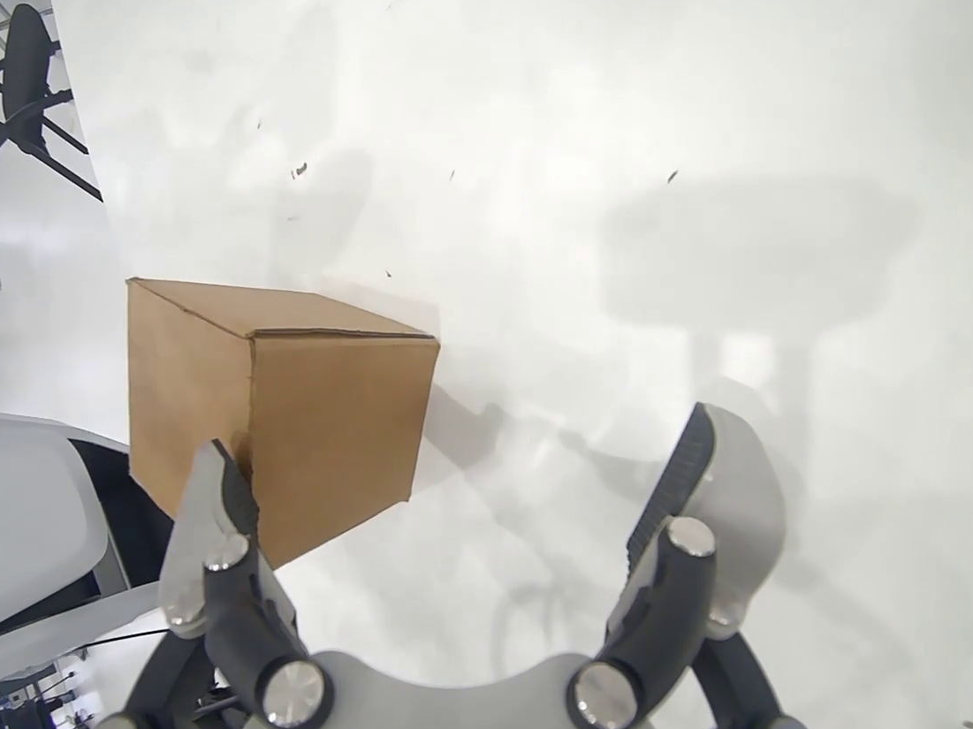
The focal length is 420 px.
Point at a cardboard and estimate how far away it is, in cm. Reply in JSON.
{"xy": [314, 389], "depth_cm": 12.0}
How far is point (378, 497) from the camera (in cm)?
16.2
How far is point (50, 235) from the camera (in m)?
2.353
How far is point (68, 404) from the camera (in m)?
2.522
